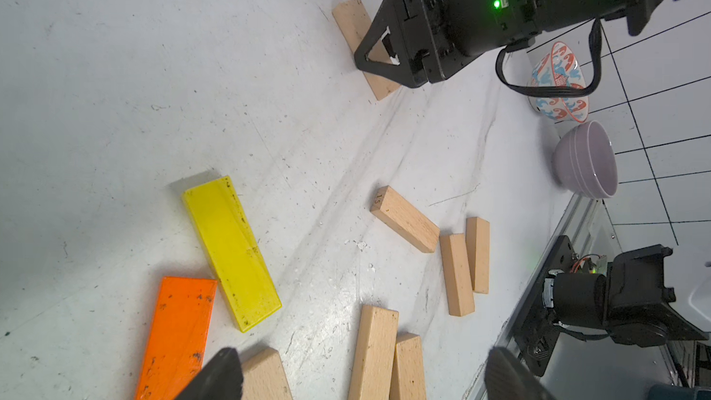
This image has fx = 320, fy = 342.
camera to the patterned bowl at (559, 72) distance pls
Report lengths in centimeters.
48.3

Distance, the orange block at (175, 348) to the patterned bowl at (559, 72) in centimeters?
55.7

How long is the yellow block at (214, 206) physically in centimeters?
8.8

